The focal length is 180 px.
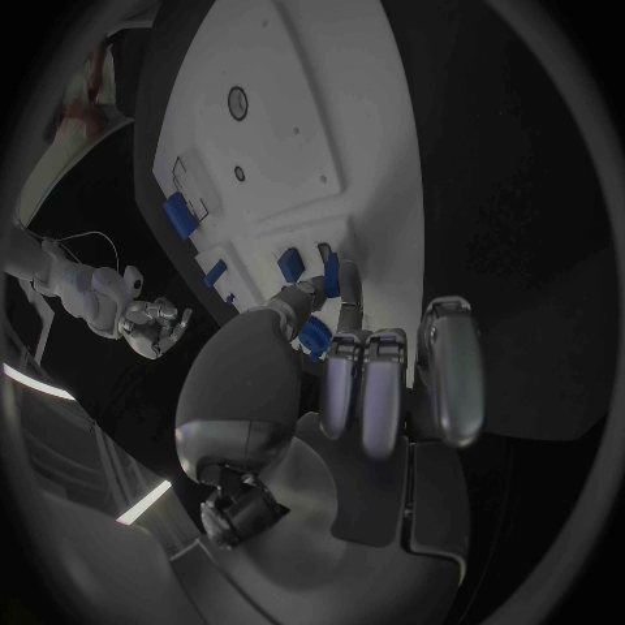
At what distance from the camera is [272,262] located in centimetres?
19.0

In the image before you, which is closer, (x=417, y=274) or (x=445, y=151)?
(x=445, y=151)

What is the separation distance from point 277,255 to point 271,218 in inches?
1.28

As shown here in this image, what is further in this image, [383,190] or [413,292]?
[413,292]

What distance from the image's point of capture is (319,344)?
23.9 centimetres

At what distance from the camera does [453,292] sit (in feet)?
0.361

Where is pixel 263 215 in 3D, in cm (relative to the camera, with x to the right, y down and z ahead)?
(-4.8, -7.2, 15.0)

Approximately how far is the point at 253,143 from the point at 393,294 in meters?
0.151

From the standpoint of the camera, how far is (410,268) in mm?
121

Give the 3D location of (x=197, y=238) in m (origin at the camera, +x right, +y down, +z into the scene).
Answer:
(-0.220, -0.110, 0.274)

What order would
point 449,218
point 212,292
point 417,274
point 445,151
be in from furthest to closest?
point 212,292
point 417,274
point 449,218
point 445,151

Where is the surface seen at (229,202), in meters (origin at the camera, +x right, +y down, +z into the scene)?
(-0.097, -0.100, 0.171)

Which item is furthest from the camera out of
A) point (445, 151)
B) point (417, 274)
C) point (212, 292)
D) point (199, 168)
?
point (212, 292)

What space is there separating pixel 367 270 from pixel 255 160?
0.381 feet

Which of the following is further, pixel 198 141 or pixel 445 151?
pixel 198 141

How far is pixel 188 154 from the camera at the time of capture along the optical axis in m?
0.134

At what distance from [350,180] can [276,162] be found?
0.179ft

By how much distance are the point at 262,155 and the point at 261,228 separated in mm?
72

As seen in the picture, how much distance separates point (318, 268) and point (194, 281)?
1.719ft

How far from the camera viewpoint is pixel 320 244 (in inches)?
5.48

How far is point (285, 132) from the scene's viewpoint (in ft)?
0.297

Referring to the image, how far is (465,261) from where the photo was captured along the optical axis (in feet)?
0.304

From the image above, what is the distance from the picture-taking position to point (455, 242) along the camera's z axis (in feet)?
0.296
